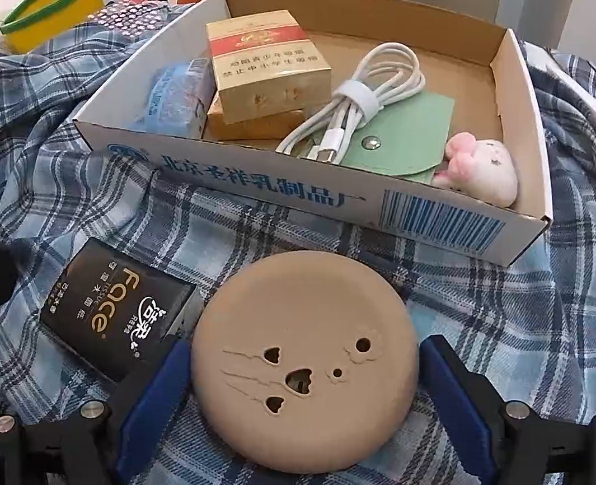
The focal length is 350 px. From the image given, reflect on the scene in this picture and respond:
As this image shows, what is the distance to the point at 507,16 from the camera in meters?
1.026

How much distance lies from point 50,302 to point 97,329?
3.1cm

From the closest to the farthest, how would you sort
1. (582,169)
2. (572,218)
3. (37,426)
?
(37,426), (572,218), (582,169)

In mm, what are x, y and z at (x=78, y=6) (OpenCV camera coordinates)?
(-255, -272, 264)

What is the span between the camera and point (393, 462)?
96 mm

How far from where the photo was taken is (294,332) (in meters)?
0.113

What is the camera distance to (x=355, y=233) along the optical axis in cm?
14.9

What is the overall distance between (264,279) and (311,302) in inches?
0.74

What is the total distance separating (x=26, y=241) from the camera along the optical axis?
15.0 cm

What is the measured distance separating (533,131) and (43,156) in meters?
0.286

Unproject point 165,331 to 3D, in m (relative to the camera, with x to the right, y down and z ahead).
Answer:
(-0.047, 0.031, 0.113)

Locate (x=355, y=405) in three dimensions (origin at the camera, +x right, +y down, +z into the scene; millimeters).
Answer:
(18, 51, 99)

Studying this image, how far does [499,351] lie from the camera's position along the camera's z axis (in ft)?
0.381

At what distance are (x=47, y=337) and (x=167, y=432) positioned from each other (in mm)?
77

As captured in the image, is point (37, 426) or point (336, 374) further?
point (336, 374)

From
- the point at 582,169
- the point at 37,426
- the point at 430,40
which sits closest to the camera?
the point at 37,426

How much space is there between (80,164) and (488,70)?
0.293 metres

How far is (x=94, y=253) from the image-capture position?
0.131 meters

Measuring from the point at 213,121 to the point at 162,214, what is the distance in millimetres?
58

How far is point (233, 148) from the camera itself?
0.132 m

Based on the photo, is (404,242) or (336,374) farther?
(404,242)

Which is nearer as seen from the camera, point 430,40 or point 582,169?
point 582,169

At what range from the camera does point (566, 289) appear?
0.406 ft
